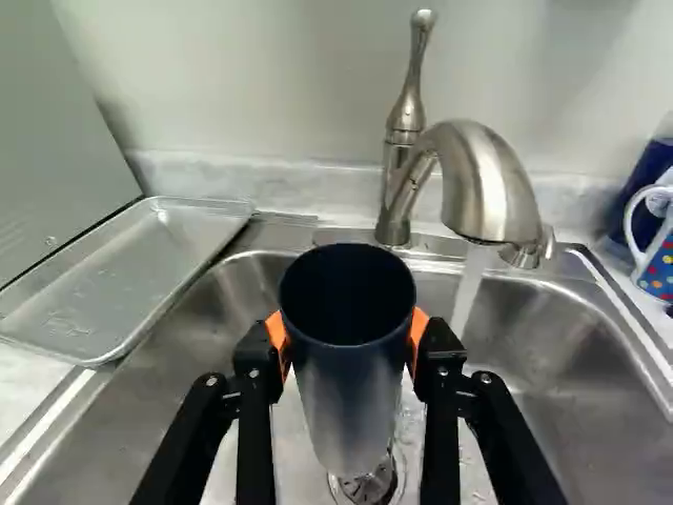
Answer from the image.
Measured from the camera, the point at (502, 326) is 380 millimetres away.
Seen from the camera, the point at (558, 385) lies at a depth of 342 millimetres.
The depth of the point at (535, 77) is 322 millimetres.
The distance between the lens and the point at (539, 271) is 357 millimetres.
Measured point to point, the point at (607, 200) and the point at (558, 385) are 292 millimetres apart.
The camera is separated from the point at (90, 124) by 372 millimetres.
